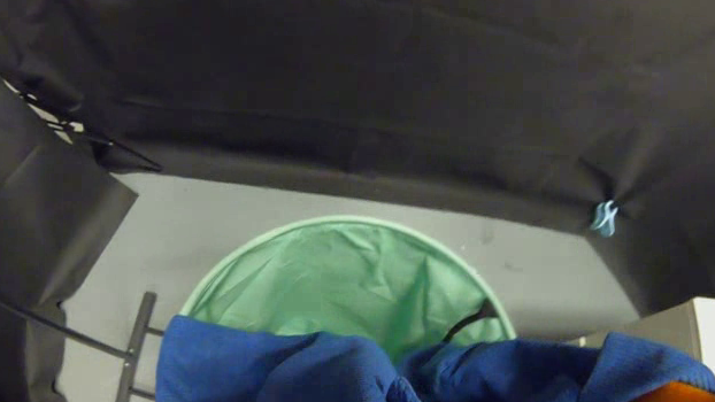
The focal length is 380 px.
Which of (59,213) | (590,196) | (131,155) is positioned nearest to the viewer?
(59,213)

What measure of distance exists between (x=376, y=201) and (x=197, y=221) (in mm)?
482

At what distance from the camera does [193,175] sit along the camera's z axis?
2.926 feet

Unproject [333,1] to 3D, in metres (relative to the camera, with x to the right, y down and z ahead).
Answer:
(-0.035, -0.366, 0.505)

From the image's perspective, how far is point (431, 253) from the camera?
44.9 cm

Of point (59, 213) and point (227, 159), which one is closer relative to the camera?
point (59, 213)

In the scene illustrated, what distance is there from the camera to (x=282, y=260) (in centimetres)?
43.7

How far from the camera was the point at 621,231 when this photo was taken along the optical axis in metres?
0.943

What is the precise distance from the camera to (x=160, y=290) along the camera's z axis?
70.4 cm

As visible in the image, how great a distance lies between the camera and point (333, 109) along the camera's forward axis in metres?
0.729

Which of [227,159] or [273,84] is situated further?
[227,159]

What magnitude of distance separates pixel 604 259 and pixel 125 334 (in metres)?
1.458

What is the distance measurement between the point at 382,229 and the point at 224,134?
511 millimetres

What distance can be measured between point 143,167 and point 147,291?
0.363 meters

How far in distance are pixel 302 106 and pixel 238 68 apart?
16.2 cm

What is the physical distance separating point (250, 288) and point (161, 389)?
0.193m

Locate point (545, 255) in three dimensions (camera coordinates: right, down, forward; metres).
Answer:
(0.629, 0.181, 1.103)

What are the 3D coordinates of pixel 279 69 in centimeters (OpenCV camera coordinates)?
(-13.6, -27.7, 62.2)

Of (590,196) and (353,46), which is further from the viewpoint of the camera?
(590,196)

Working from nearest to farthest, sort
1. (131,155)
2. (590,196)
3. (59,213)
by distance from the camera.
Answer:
(59,213)
(131,155)
(590,196)

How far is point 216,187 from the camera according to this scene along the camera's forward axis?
2.976 feet

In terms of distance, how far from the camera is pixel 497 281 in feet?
3.236

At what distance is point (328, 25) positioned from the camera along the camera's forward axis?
0.548 metres
